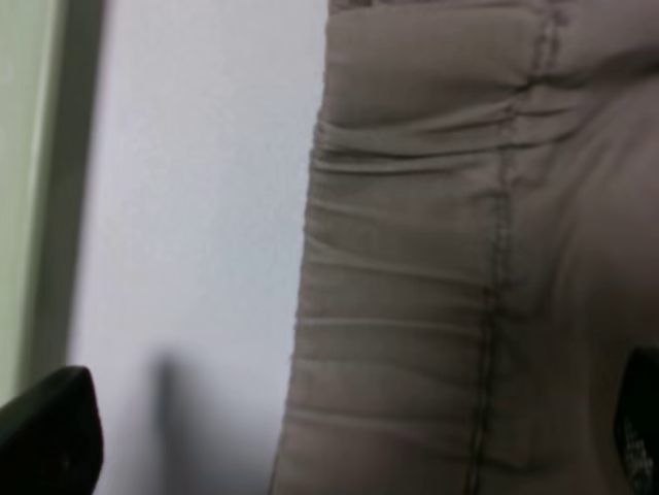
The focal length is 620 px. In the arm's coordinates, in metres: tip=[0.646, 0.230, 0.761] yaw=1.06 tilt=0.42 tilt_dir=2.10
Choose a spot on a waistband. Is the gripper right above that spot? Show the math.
Waistband: pixel (411, 258)
Going straight down, the gripper lands at: (352, 403)
Gap right in the image: about 0.013 m
Gap up in the image: about 0.028 m
Image right, in the arm's axes = (cos(yaw), sin(yaw)) = (cos(1.06), sin(1.06)) = (0.489, 0.872)
Image up, in the arm's axes = (-sin(yaw), cos(yaw)) = (-0.872, 0.489)
Move = gap right * image right + gap up * image up = 0.013 * (0.489, 0.872) + 0.028 * (-0.872, 0.489) = (-0.018, 0.025) m
Target = tip + move = (0.646, 0.230) + (-0.018, 0.025) = (0.628, 0.255) m
Length of the move = sqrt((-0.018)^2 + 0.025^2) = 0.031 m
Lined up (within 0.02 m)? 0.031 >= 0.02, so no
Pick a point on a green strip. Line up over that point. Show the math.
Green strip: pixel (22, 155)
Going straight down, the gripper lands at: (352, 403)
Gap right in the image: about -0.065 m
Gap up in the image: about 0.051 m
Image right, in the arm's axes = (cos(yaw), sin(yaw)) = (cos(1.06), sin(1.06)) = (0.489, 0.872)
Image up, in the arm's axes = (-sin(yaw), cos(yaw)) = (-0.872, 0.489)
Move = gap right * image right + gap up * image up = -0.065 * (0.489, 0.872) + 0.051 * (-0.872, 0.489) = (-0.076, -0.032) m
Target = tip + move = (0.646, 0.230) + (-0.076, -0.032) = (0.570, 0.198) m
Length of the move = sqrt((-0.076)^2 + (-0.032)^2) = 0.082 m
Lined up before moving (within 0.02 m)? 0.082 >= 0.02, so no
